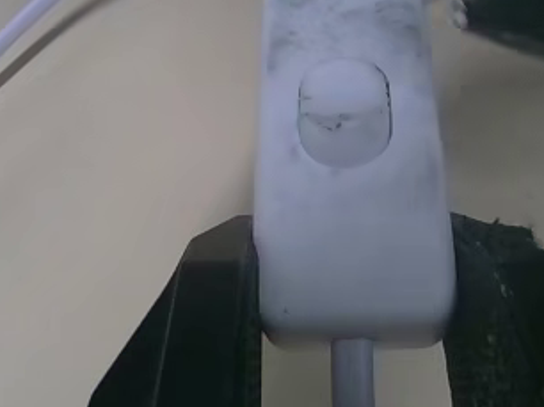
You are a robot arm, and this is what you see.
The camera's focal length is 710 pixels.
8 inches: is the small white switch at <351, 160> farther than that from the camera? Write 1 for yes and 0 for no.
0
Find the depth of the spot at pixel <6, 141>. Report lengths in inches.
approximately 7.4 inches
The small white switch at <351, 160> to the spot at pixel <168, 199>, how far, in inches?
approximately 3.9 inches
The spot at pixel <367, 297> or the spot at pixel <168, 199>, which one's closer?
the spot at pixel <367, 297>
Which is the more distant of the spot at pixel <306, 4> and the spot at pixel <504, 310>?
the spot at pixel <306, 4>
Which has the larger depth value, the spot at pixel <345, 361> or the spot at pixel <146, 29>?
the spot at pixel <146, 29>
